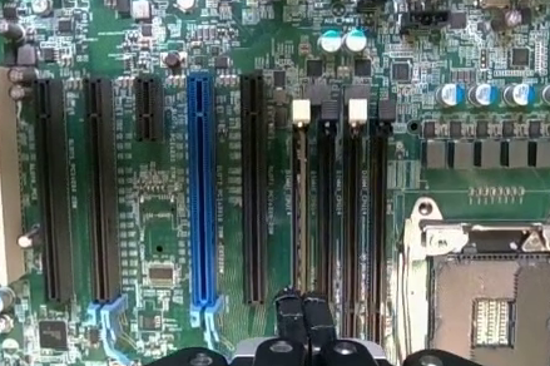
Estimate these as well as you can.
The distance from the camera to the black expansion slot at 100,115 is 19.1 centimetres.
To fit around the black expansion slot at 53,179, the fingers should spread 1.1 centimetres.
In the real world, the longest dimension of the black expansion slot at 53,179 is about 8.8 centimetres.
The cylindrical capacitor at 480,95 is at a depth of 18.3 centimetres.
